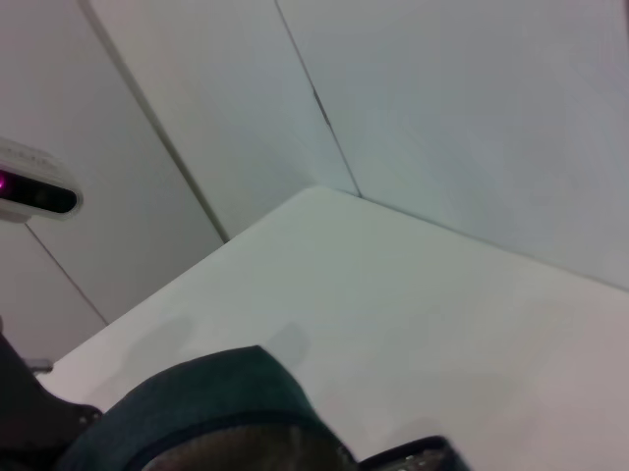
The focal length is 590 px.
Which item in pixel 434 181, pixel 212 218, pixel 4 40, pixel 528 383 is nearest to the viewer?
pixel 528 383

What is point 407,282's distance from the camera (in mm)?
586

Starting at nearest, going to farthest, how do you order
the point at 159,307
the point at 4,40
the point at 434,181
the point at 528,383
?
the point at 528,383 < the point at 434,181 < the point at 159,307 < the point at 4,40

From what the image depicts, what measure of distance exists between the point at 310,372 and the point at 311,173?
1.018ft

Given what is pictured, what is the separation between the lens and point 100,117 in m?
1.255

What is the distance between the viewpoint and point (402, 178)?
59.7 centimetres

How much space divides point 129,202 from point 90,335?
35.2 centimetres

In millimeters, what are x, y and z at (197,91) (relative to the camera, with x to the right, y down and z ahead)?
(-194, -229, 933)

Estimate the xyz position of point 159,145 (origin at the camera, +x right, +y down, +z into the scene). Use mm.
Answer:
(-357, -204, 1319)

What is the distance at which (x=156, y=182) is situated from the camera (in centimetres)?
135.3

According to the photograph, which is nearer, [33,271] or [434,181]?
[434,181]

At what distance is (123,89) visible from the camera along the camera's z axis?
124.9 centimetres

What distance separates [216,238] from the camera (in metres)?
1.449

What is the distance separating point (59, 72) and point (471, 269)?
3.211 ft

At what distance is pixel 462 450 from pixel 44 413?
274 mm

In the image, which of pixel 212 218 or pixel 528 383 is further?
pixel 212 218

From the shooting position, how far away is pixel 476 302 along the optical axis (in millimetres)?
525

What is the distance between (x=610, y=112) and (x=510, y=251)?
0.200 meters

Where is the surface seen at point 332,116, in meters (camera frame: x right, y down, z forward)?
(0.012, -0.128, 0.622)

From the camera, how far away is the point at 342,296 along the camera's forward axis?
61.3 centimetres

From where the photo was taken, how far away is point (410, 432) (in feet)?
1.478

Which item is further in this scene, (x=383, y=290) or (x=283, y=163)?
(x=283, y=163)

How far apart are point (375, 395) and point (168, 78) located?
720mm
